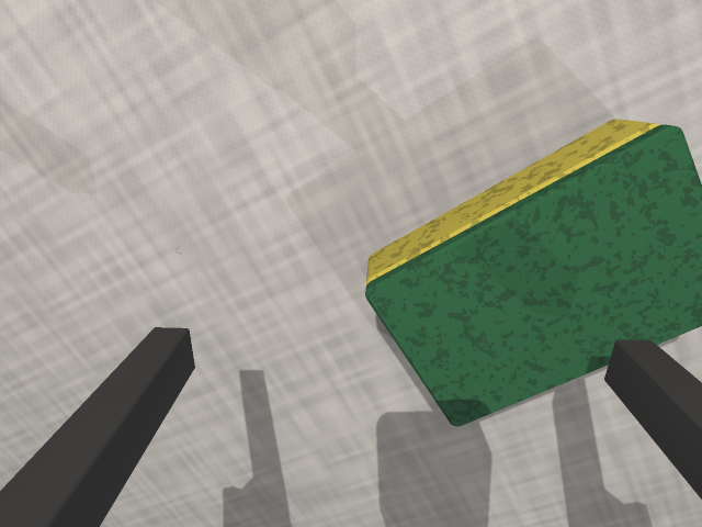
Comparing the sponge at column 547, row 270 and the surface at column 290, row 361, the more distant object is the surface at column 290, row 361.
In the depth comparison of the surface at column 372, row 132 and the surface at column 672, row 470, the closer one is the surface at column 372, row 132.
The sponge at column 547, row 270 and the surface at column 344, row 212 are 6.4 centimeters apart.
The vector from the surface at column 290, row 361 to the surface at column 402, row 154 has a length of 8.8 centimeters.
Measured from the camera, the surface at column 402, row 154 is 13.4 centimeters away.
Seen from the camera, the surface at column 281, row 428 lies at a depth of 17.9 centimeters.
A string stretched from the surface at column 672, row 470 to the surface at column 314, row 374 would measure 15.0 centimeters.
The camera is separated from the surface at column 344, row 212 by 14.2 centimeters.
